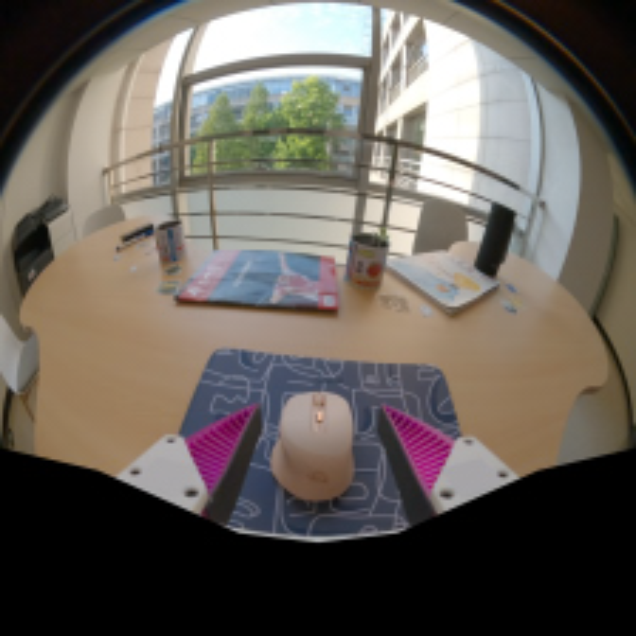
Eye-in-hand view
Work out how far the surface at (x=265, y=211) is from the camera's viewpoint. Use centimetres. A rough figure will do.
I'd estimate 174 cm.
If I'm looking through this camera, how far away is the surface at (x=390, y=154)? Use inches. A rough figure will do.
Roughly 56 in.
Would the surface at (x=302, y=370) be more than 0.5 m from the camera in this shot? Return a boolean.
false
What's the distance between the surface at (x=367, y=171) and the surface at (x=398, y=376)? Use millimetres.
I'd say 1662 mm.
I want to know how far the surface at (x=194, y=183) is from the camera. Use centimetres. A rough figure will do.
Its depth is about 167 cm.
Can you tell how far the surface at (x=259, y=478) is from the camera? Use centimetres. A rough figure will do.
Somewhere near 18 cm.
